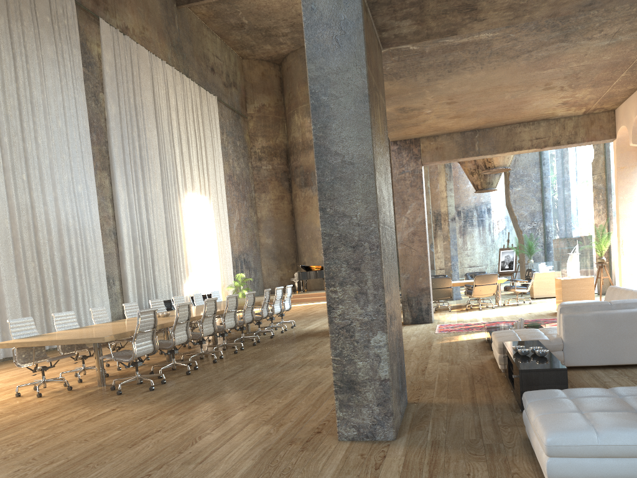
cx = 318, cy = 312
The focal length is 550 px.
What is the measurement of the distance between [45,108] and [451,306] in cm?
1129

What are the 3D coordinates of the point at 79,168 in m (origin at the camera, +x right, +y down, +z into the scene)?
(-6.01, -3.63, 13.75)

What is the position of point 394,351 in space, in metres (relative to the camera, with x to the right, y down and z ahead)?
(0.61, 0.31, 4.39)

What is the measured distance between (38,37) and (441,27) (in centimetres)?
1168

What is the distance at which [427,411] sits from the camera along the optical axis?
4.85 meters

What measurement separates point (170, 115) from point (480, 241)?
45.4ft

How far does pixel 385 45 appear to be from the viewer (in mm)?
4873

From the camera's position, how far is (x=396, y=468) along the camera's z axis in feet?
11.6

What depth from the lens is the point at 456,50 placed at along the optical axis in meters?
6.70

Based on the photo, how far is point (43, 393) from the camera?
288 inches

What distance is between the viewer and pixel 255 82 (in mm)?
26190

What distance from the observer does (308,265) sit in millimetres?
26520

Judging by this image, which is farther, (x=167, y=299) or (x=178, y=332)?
(x=167, y=299)

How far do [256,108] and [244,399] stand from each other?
910 inches

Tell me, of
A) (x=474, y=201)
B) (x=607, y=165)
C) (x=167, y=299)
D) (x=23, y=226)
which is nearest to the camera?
(x=23, y=226)

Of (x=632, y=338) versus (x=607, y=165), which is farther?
(x=607, y=165)

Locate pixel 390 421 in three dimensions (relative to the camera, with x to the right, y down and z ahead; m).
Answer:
(0.55, 0.81, 4.12)

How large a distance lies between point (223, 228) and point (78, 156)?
8.64 m

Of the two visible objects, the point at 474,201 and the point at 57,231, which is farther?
the point at 474,201

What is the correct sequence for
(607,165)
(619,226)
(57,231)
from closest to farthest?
1. (619,226)
2. (57,231)
3. (607,165)

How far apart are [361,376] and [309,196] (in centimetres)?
2257

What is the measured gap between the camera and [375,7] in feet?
13.6

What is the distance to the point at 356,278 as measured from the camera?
407 cm
